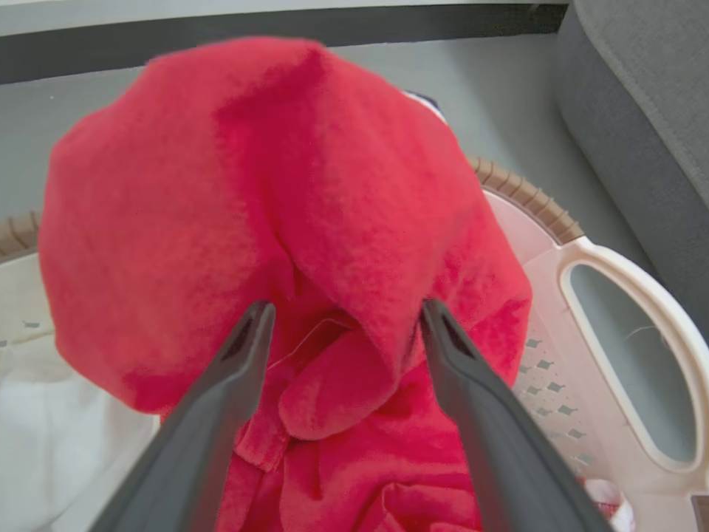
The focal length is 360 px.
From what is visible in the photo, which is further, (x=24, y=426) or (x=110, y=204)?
(x=24, y=426)

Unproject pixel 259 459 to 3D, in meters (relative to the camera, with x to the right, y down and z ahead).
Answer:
(-0.036, 0.073, 0.131)

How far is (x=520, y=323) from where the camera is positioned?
0.495ft

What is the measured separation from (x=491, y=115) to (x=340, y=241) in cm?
39.9

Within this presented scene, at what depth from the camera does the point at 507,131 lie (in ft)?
1.36

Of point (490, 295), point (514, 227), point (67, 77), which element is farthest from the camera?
point (67, 77)

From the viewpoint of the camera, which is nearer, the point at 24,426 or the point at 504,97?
the point at 24,426

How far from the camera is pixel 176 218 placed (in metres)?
0.09

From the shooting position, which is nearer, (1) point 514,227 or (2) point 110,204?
(2) point 110,204

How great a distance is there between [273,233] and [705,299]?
386mm

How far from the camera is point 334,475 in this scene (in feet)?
0.41

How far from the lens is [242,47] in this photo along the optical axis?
7.7 centimetres

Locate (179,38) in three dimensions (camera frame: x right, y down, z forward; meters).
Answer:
(-0.156, -0.204, 0.318)

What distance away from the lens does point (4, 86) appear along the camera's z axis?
283 mm

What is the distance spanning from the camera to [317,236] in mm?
92

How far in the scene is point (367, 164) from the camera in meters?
0.09

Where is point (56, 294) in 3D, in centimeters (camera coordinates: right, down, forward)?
(-9.2, 0.9, 10.5)

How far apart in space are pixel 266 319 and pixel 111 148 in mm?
56

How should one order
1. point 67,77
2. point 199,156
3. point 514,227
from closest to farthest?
1. point 199,156
2. point 514,227
3. point 67,77

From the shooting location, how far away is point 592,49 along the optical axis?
1.077ft

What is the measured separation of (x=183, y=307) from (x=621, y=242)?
0.43 m

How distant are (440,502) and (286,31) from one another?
403 mm
